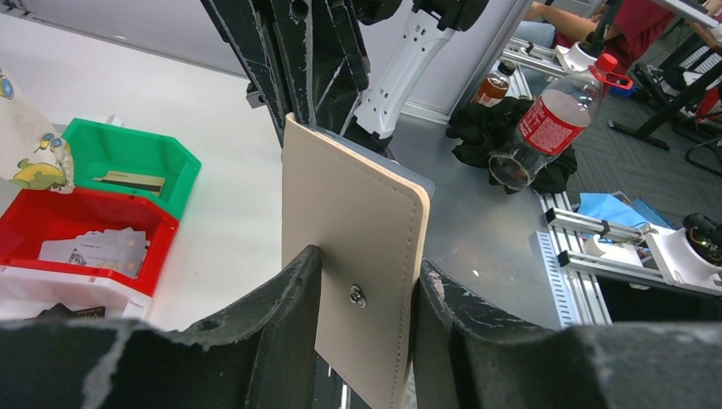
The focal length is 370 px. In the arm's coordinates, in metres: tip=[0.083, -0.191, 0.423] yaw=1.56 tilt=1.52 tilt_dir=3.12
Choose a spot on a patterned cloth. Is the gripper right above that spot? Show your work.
Patterned cloth: pixel (36, 158)
Where the gripper would land: (362, 251)
Offset right in the picture: about -0.291 m
Offset up in the picture: about 0.193 m
Picture right, in the arm's axes = (cos(yaw), sin(yaw)) = (cos(1.56), sin(1.56)) = (0.011, 1.000)
Picture up, in the arm's axes = (-sin(yaw), cos(yaw)) = (-1.000, 0.011)
Move = offset right * picture right + offset up * picture up = -0.291 * (0.011, 1.000) + 0.193 * (-1.000, 0.011) = (-0.196, -0.289) m
New position = tip + move = (0.083, -0.191) + (-0.196, -0.289) = (-0.113, -0.480) m
Length of the move = sqrt((-0.196)^2 + (-0.289)^2) = 0.349 m
Lined up (within 0.02 m)? 0.349 >= 0.02, so no
